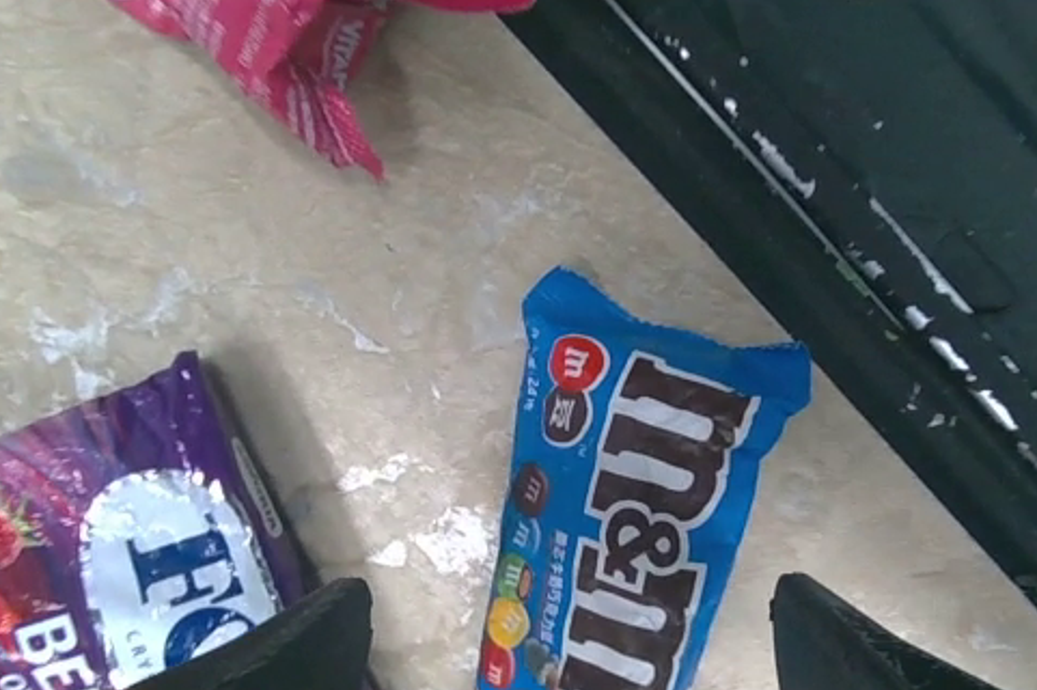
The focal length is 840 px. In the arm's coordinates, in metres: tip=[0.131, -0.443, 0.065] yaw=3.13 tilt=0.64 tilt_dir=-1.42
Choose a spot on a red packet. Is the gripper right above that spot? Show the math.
Red packet: at (283, 7)
Where the gripper would land: (586, 563)
Offset right in the picture ≈ -0.052 m
Offset up in the picture ≈ 0.101 m
Picture right, in the arm's axes = (cos(yaw), sin(yaw)) = (cos(3.13), sin(3.13)) = (-1.000, 0.012)
Picture up, in the arm's axes = (-sin(yaw), cos(yaw)) = (-0.012, -1.000)
Move = offset right × picture right + offset up × picture up = -0.052 × (-1.000, 0.012) + 0.101 × (-0.012, -1.000) = (0.051, -0.102) m
Goal = tip + move = (0.131, -0.443) + (0.051, -0.102) = (0.182, -0.545) m
Length of the move = √(0.051² + (-0.102)²) = 0.114 m
Lined up (within 0.02 m)? 0.114 ≥ 0.02, so no
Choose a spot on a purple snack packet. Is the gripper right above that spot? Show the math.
Purple snack packet: at (100, 546)
Where the gripper would land: (586, 563)
Offset right in the picture ≈ -0.100 m
Offset up in the picture ≈ 0.001 m
Picture right, in the arm's axes = (cos(yaw), sin(yaw)) = (cos(3.13), sin(3.13)) = (-1.000, 0.012)
Picture up, in the arm's axes = (-sin(yaw), cos(yaw)) = (-0.012, -1.000)
Move = offset right × picture right + offset up × picture up = -0.100 × (-1.000, 0.012) + 0.001 × (-0.012, -1.000) = (0.100, -0.002) m
Goal = tip + move = (0.131, -0.443) + (0.100, -0.002) = (0.231, -0.445) m
Length of the move = √(0.100² + (-0.002)²) = 0.100 m
Lined up (within 0.02 m)? 0.100 ≥ 0.02, so no
